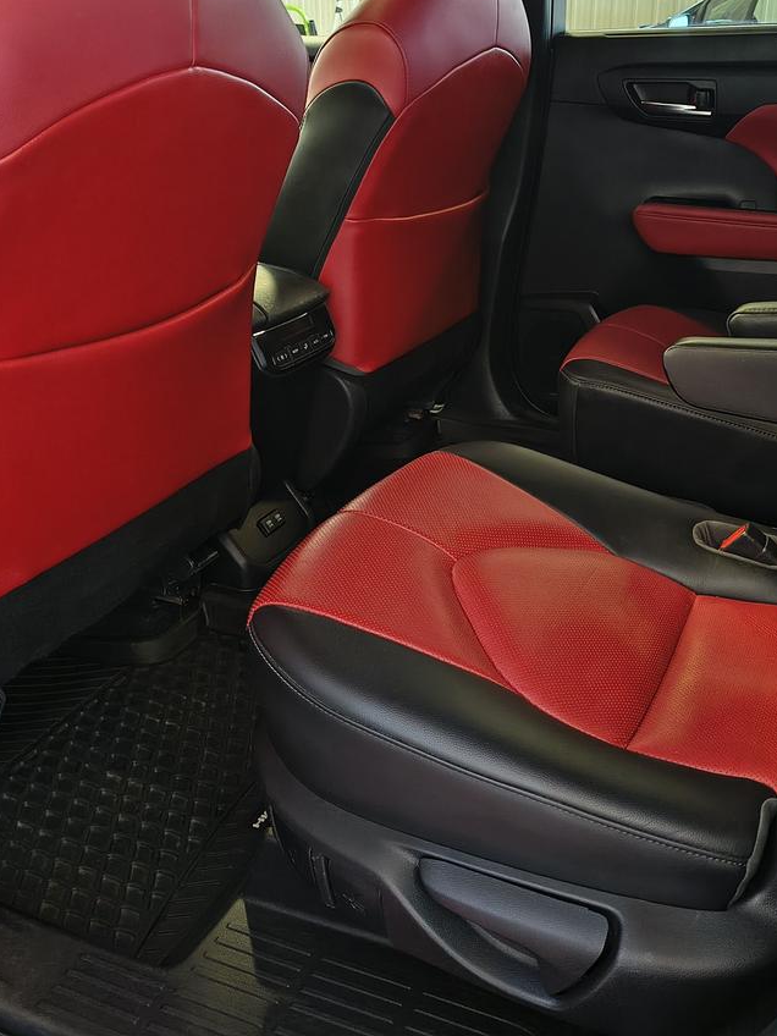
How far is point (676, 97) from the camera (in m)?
1.942
